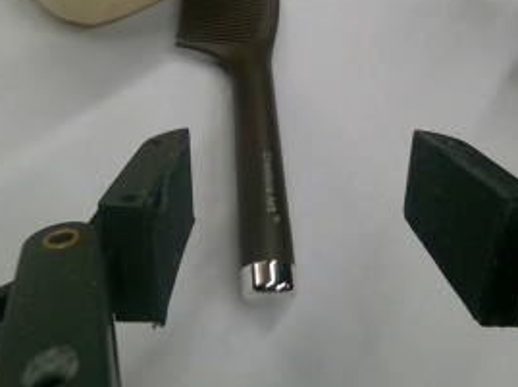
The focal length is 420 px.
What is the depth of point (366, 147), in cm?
20.4
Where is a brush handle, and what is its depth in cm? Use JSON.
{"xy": [268, 255], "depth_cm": 13.8}
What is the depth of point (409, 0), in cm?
27.7
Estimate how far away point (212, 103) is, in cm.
18.9
